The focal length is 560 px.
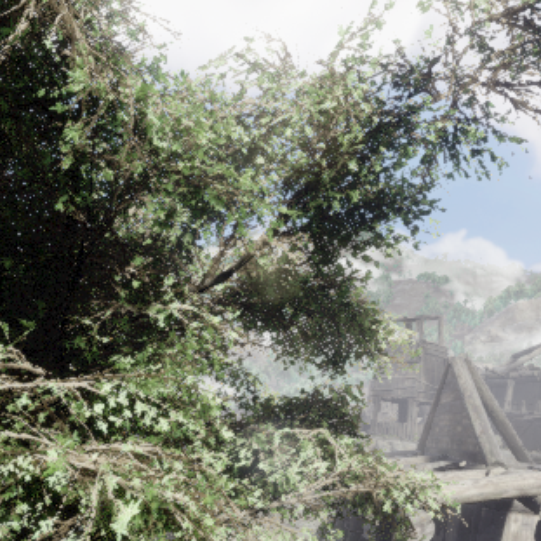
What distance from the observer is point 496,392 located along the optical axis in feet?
134

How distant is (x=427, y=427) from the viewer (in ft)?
62.5

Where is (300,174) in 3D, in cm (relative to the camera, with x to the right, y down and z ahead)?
(29, -87, 558)

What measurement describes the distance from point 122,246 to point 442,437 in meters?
14.9

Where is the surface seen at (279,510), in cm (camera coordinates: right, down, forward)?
(12, 325, 709)

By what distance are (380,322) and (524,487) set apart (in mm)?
4246

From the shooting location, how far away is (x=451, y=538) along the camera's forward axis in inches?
536

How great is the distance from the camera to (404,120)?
5527 mm

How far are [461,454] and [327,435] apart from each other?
8341 millimetres

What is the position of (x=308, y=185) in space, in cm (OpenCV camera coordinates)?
(41, -86, 619)

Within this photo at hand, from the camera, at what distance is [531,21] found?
5.42m

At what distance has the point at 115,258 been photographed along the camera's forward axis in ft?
15.5

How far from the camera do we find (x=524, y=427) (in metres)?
36.3

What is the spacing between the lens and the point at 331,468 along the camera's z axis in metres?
7.94

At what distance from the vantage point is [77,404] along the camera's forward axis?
350cm

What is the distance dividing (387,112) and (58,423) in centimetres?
402
